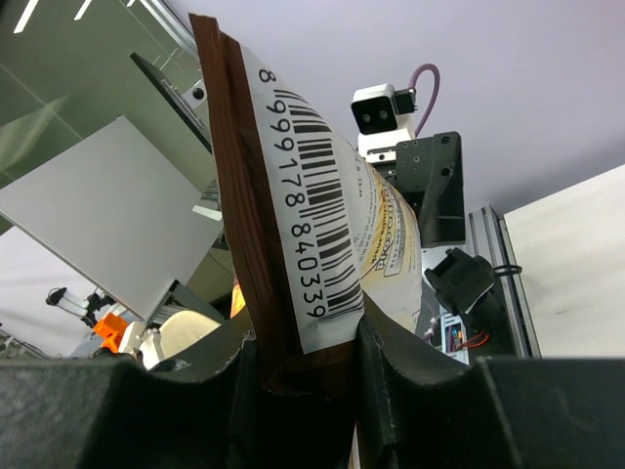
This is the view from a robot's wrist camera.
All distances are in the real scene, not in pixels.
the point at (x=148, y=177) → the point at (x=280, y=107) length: 2.608 metres
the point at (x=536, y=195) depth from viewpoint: 0.810 metres
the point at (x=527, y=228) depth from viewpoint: 0.731 metres
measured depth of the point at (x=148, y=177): 2.443 metres
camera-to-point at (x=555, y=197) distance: 0.739 metres
